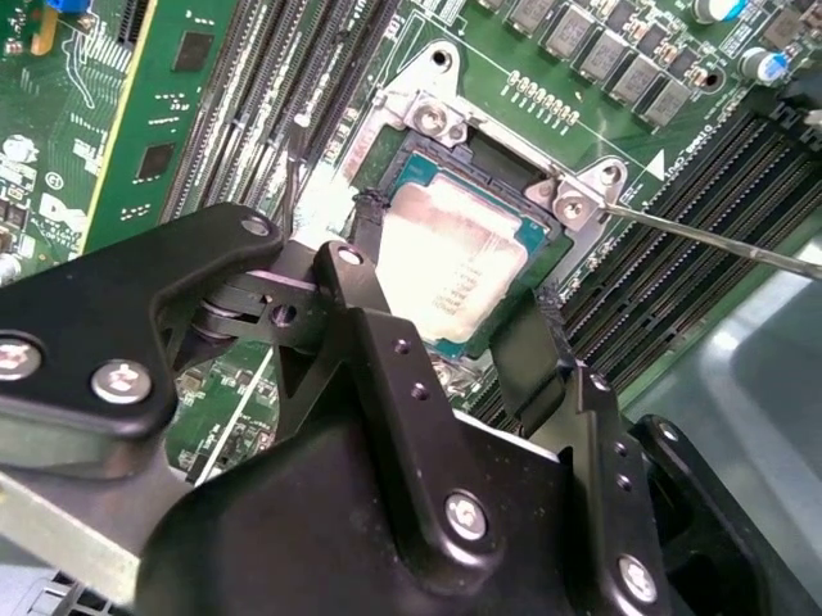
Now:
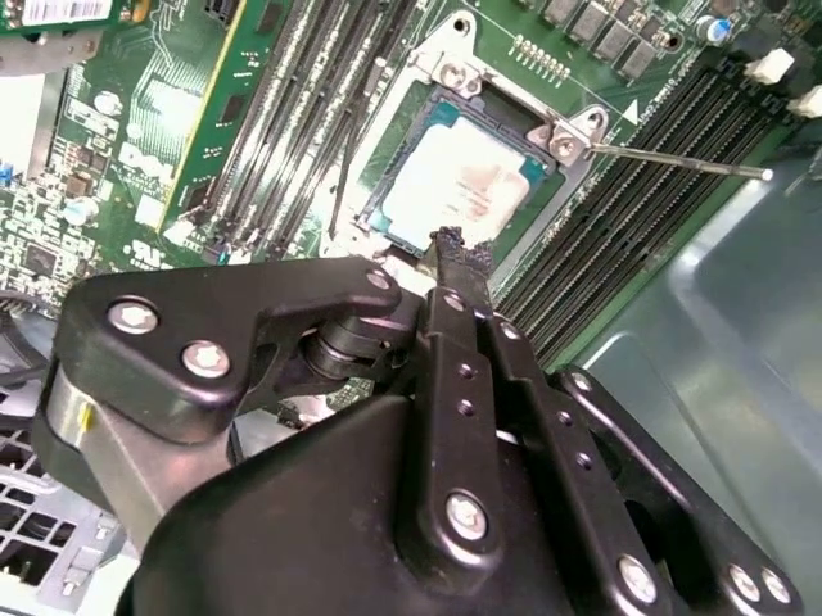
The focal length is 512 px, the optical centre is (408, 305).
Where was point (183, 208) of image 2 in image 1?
hidden
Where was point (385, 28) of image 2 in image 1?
[346, 63]
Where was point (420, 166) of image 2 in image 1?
[392, 228]
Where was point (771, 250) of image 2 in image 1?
out of view
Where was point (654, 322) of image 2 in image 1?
[682, 417]
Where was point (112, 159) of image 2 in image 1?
[31, 212]
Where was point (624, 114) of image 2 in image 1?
[648, 168]
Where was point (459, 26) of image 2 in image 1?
[438, 59]
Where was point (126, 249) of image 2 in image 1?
hidden
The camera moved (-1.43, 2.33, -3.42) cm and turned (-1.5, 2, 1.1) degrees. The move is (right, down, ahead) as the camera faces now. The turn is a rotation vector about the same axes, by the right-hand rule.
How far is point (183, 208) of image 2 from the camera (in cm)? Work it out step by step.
Same point in image 1: hidden, so can't triangulate
Depth ≈ 17.2 cm
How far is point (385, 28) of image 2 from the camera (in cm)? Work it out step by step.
Same point in image 1: (346, 63)
Lens distortion: small
Corrected for the turn = (346, 63) rotated by (1.5, -2, -1.1) degrees = (322, 47)
Shift in x = 322 - 385 = -63 px
Pixels from centre = 322 - 408 = -86 px
Depth = (focal length · move right - pixels from centre · move ahead) / shift = (512 · (-1.43) - (-86) · (-3.42)) / (-63) = (-732.16 - 294.12) / (-63) = -1026.28 / (-63) = 16.3 cm
